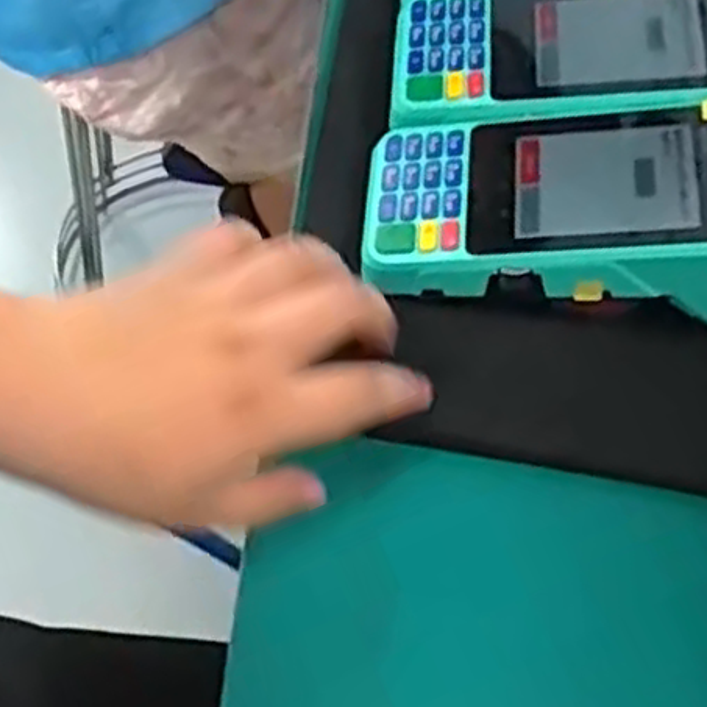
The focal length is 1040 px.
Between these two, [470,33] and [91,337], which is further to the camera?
[470,33]

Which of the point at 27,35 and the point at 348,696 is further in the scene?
the point at 27,35

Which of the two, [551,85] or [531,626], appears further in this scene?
[551,85]

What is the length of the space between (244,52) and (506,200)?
0.433 metres

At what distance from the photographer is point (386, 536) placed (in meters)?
0.351

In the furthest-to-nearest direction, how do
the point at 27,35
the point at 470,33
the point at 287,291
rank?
the point at 27,35 → the point at 470,33 → the point at 287,291

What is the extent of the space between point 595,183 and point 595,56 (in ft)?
0.214

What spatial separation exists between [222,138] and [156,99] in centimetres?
6.2

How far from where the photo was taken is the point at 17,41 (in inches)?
29.88

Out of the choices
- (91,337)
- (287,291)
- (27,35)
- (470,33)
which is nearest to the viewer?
(91,337)

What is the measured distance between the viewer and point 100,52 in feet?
2.511

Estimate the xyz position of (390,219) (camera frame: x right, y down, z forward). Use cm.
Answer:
(1.4, -5.3, 41.4)

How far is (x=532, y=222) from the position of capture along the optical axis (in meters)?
0.406

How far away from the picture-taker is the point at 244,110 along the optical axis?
82.3 cm

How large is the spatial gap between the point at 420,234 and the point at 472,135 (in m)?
0.053

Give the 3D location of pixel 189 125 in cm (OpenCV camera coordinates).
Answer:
(-13.0, -17.9, 82.2)

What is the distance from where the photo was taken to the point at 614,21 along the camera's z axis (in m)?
0.449

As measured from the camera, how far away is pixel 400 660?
342mm

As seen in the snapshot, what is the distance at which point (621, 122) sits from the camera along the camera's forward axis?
419 mm

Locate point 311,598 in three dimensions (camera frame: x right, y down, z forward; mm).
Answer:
(-14, 83, 346)

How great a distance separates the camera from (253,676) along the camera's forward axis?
1.106ft

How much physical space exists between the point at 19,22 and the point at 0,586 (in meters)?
0.399

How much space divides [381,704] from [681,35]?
292 mm
